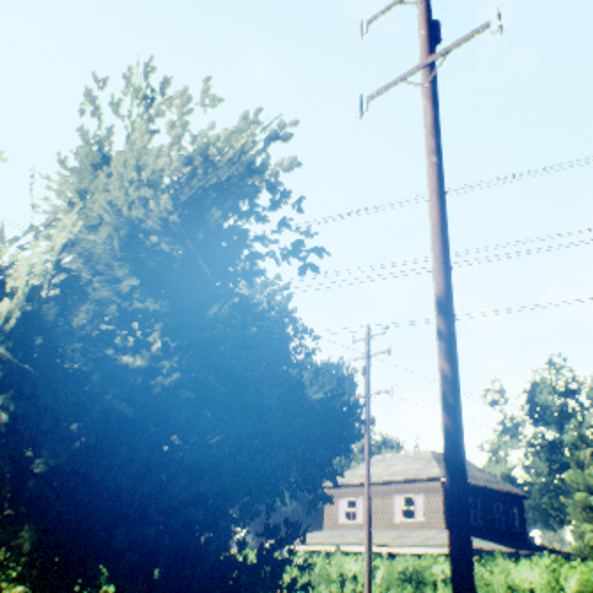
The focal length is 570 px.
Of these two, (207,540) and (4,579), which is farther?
(207,540)

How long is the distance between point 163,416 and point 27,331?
1497 millimetres

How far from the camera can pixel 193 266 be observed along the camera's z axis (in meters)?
5.31

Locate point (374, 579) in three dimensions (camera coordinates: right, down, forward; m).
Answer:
(3.00, 10.83, 22.10)

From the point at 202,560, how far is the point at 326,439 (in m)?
58.6

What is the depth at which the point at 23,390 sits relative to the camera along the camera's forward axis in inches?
148

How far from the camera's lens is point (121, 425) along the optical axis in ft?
15.4

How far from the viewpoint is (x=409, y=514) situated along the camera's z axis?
39399mm

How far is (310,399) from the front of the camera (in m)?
59.6

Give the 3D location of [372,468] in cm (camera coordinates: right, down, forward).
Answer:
(552, 1238, 4135)

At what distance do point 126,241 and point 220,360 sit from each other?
144cm

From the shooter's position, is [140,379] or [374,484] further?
[374,484]

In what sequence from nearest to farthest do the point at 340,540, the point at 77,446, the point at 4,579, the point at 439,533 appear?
1. the point at 4,579
2. the point at 77,446
3. the point at 439,533
4. the point at 340,540

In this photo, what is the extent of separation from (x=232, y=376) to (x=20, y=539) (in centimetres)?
171

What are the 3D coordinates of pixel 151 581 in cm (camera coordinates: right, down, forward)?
(-124, 244, 501)

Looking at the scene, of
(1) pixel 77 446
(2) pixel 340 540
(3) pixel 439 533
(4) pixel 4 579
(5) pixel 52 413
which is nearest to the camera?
(5) pixel 52 413

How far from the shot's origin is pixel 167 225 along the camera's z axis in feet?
18.4

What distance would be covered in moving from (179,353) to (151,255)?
94cm

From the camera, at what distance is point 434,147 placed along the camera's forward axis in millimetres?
7235

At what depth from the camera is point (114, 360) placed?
448 centimetres

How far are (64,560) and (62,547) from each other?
382mm

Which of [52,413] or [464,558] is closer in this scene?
[52,413]

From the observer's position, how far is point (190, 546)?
5.04 m
